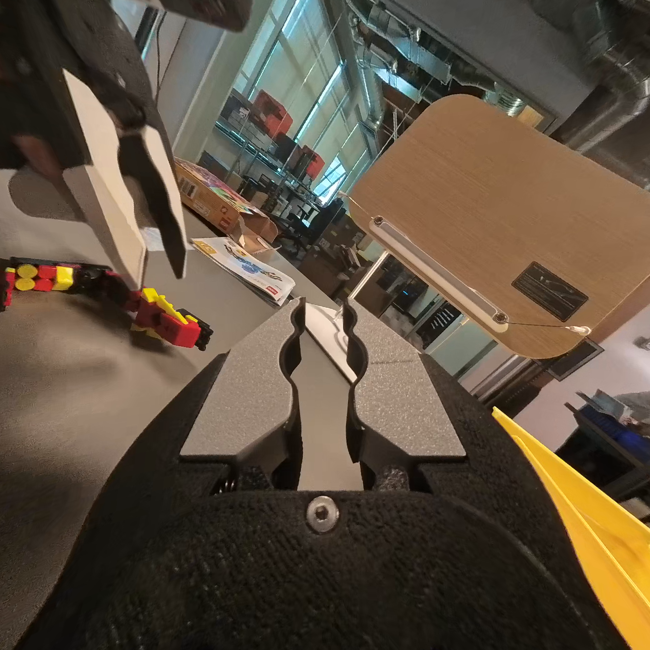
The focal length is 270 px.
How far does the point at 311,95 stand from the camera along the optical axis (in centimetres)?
460.4

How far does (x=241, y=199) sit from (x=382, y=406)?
1.754 ft

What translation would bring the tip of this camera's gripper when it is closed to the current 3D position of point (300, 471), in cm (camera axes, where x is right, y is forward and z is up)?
(-1.6, 2.9, -11.1)

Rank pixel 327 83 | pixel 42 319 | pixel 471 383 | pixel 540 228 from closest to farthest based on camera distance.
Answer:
1. pixel 42 319
2. pixel 540 228
3. pixel 471 383
4. pixel 327 83

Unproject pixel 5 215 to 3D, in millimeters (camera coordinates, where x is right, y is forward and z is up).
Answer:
(-222, 190, 76)

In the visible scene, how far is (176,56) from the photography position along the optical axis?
264.2 cm

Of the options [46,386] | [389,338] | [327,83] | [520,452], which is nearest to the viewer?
[520,452]

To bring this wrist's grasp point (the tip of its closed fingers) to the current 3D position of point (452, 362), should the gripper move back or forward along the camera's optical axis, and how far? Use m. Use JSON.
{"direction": "forward", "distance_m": 4.039}

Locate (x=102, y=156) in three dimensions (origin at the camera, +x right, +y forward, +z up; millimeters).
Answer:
(-112, 137, 84)

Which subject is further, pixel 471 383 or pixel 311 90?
pixel 311 90

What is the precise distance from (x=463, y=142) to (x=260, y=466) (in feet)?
1.50

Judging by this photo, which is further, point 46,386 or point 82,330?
point 82,330

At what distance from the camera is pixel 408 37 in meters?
2.86

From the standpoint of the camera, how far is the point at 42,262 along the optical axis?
0.16 meters

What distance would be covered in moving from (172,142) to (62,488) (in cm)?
365.5

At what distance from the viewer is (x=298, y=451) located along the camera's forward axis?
19.4cm

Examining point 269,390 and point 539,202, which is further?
point 539,202

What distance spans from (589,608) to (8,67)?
238 mm

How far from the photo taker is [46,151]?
0.13 m

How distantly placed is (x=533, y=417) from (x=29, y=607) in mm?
5034

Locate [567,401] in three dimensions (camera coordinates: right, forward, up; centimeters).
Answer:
(306.8, 345.4, -96.7)

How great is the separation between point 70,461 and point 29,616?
47 millimetres

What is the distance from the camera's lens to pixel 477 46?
2.12 metres

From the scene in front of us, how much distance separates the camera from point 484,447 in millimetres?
65

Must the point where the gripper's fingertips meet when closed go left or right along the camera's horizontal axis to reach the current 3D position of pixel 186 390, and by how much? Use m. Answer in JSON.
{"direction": "left", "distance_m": 0.041}

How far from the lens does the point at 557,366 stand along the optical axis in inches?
70.07

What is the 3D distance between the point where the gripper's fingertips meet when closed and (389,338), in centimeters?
5.9
